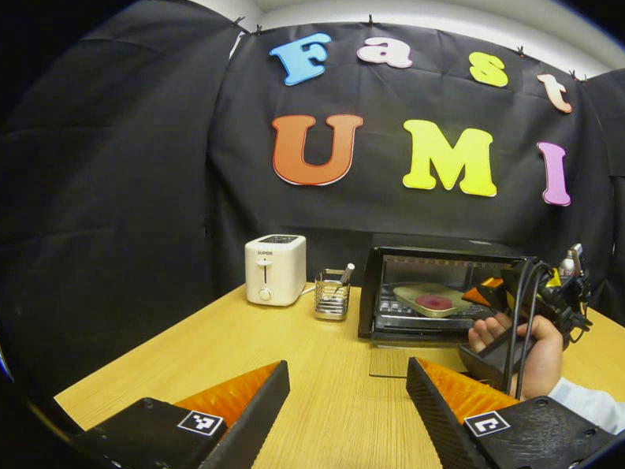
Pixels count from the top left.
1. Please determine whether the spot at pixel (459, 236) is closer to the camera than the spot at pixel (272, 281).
no
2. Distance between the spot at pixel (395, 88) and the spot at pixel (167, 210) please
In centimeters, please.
Looks like 94.8 cm.
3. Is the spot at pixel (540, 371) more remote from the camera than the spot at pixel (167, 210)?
no
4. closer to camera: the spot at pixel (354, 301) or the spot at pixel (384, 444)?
The spot at pixel (384, 444), by the look of it.
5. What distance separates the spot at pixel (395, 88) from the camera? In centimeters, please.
Estimated at 77.3 cm.
